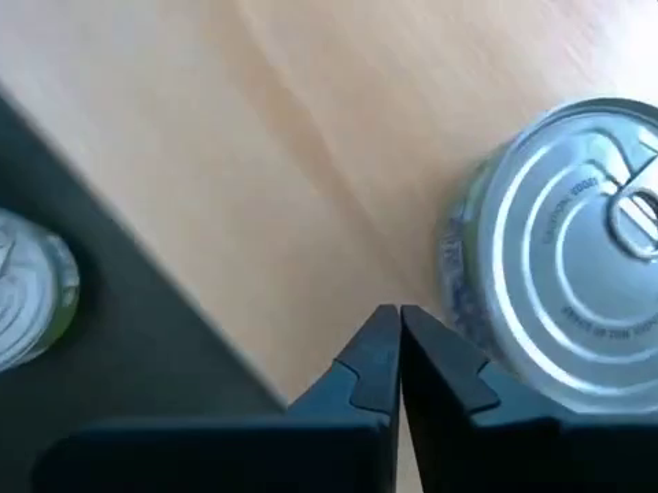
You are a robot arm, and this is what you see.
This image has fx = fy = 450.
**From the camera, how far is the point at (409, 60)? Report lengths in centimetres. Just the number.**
16.0

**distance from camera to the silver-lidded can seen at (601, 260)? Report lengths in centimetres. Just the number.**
12.6

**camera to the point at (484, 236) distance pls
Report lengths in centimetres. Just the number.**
12.1

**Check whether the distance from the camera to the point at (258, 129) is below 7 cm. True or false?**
False

